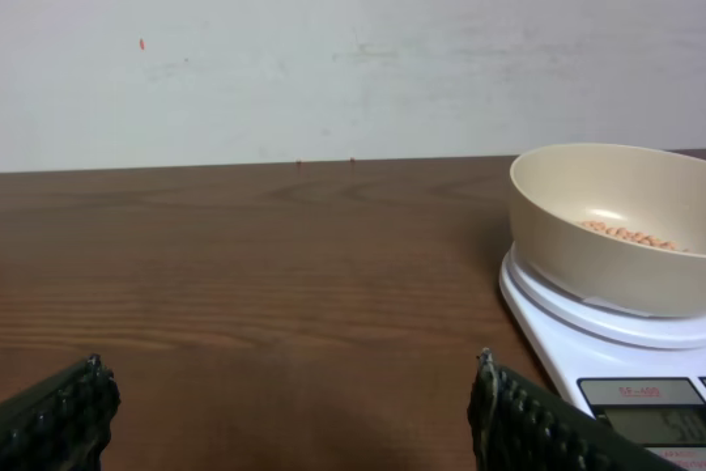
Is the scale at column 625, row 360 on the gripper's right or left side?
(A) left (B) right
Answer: B
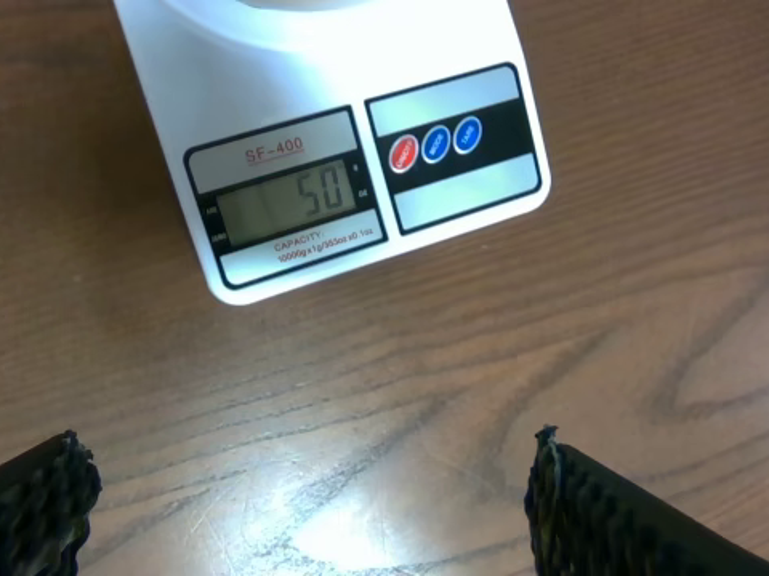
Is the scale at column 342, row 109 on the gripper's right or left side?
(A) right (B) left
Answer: A
